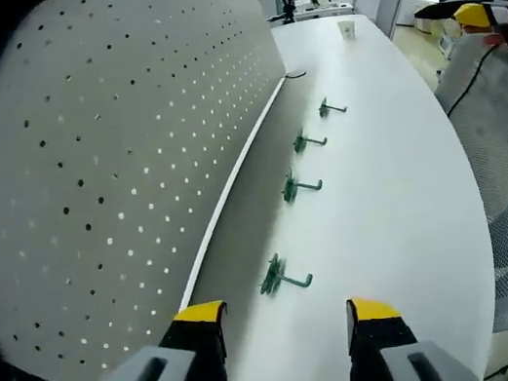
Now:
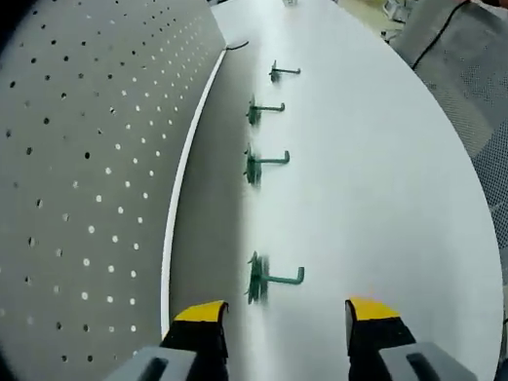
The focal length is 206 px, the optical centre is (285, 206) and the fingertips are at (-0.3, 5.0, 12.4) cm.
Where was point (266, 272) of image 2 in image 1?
[282, 272]
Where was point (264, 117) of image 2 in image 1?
[308, 147]
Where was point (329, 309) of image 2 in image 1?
[331, 313]
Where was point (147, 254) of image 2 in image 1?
[181, 257]
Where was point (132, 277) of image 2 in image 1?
[164, 272]
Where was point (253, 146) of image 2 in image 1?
[294, 171]
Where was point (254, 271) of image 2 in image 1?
[271, 268]
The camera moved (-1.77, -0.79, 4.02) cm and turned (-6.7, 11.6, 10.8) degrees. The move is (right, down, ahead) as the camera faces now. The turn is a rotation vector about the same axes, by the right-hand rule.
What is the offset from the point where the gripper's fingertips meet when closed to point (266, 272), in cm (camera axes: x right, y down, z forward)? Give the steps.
Same point in image 1: (282, 272)
Lens distortion: small
With the camera's turn undone = (282, 272) rotated by (6.7, -11.6, -10.8) degrees = (251, 251)
Parallax in y = 251 − 272 = -21 px
Pixels from centre = 251 − 206 = 45 px
Depth = (focal length × move down − pixels from centre × move ahead) ÷ parallax = (206 × (-0.79) − 45 × 4.02) ÷ (-21) = (-162.74 − 180.9) ÷ (-21) = -343.64 ÷ (-21) = 16.4 cm
Right of the camera ≈ -1.5 cm
Down from the camera ≈ 5.5 cm
From the fingertips = (right, down, depth) − fingertips = (-1.5, 5.5, 16.4) − (-0.3, 5.0, 12.4) = (-1.2, 0.5, 4.0) cm
Between the fingers? no
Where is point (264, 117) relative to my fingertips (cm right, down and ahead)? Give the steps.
Same point in image 1: (308, 147)
Lens distortion: too large to triangulate
Depth ≈ 24.3 cm
Right of the camera ≈ -2.6 cm
Down from the camera ≈ -11.2 cm
From the fingertips = (right, down, depth) − fingertips = (-2.6, -11.2, 24.3) − (-0.3, 5.0, 12.4) = (-2.3, -16.2, 11.9) cm
Between the fingers? no
